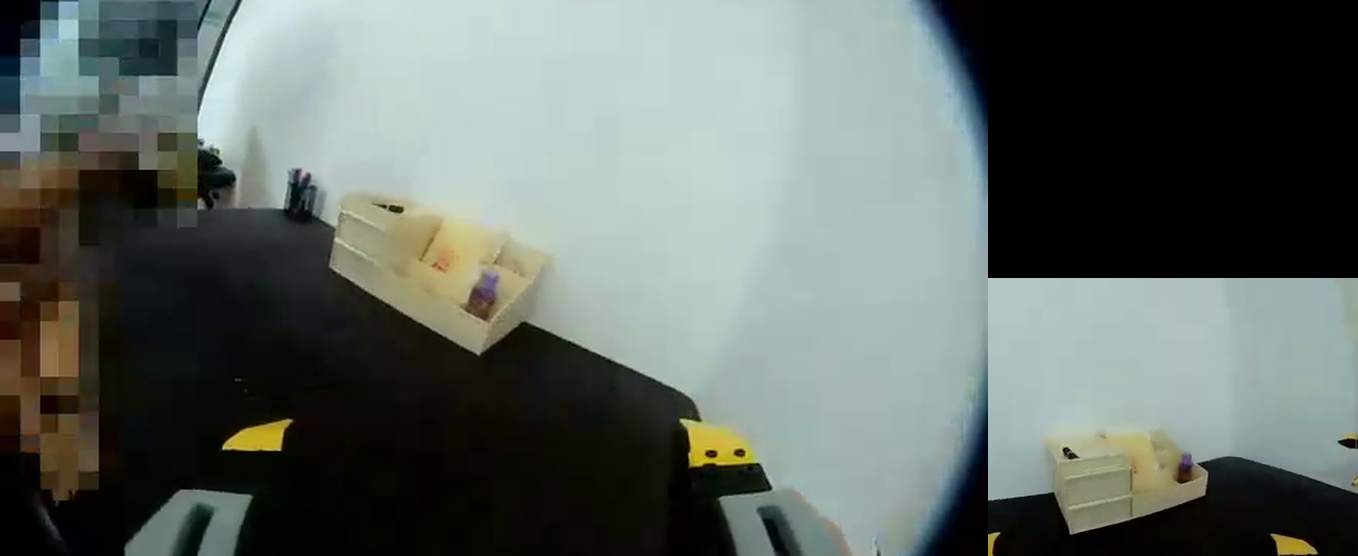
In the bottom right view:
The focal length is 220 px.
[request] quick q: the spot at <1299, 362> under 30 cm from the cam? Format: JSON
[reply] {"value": false}
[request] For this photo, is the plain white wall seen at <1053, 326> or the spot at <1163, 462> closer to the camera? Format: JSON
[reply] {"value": "plain white wall seen at <1053, 326>"}
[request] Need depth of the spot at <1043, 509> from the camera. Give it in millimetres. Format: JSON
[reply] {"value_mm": 396}
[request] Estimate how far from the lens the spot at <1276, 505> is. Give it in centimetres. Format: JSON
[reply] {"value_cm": 47.7}
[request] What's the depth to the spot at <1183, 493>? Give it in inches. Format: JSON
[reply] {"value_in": 19.2}
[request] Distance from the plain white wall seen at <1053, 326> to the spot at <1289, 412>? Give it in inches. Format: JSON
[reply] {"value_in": 31.4}
